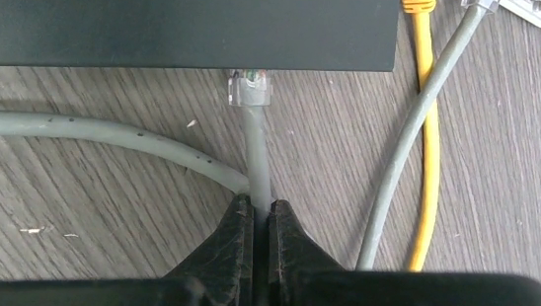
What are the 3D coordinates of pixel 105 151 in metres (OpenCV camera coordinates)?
(-0.049, 0.000, 0.127)

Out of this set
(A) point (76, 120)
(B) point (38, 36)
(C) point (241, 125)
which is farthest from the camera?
(C) point (241, 125)

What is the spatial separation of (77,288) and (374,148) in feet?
0.495

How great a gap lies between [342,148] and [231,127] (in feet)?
0.154

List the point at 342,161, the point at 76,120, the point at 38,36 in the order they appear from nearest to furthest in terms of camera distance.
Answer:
the point at 38,36 → the point at 76,120 → the point at 342,161

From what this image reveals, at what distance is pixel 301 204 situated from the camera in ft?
0.536

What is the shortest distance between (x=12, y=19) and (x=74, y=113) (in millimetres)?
33

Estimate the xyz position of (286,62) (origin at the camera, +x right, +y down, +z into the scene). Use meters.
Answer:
(0.005, -0.025, 0.117)

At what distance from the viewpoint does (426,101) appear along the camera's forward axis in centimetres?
17.2

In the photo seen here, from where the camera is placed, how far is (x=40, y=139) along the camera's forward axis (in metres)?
0.119

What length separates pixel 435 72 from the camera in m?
0.170

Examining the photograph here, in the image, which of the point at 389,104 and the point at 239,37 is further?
the point at 389,104

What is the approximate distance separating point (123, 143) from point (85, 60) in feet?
0.109

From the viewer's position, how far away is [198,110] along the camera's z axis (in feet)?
0.450

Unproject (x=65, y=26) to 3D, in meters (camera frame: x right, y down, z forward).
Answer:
(-0.047, -0.029, 0.097)

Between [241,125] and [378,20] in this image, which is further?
[241,125]

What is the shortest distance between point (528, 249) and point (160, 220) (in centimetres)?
21.0

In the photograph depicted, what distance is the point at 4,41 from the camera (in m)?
0.095

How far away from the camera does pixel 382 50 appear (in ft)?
0.422

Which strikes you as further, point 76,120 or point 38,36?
point 76,120

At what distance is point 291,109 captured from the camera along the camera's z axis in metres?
0.152

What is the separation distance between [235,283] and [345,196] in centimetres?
10.6

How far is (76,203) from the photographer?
0.127 metres
